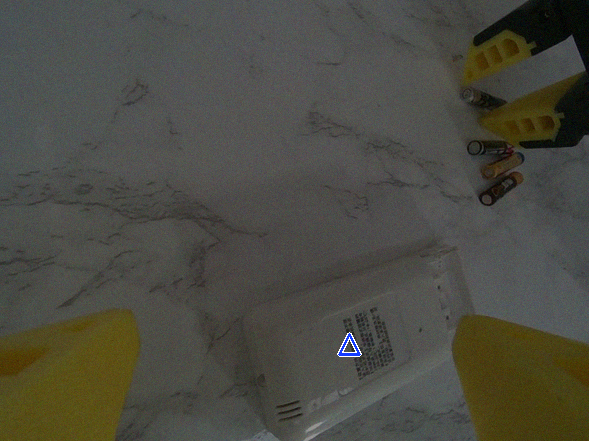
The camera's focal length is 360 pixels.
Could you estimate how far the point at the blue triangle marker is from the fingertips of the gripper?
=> Roughly 6.1 cm
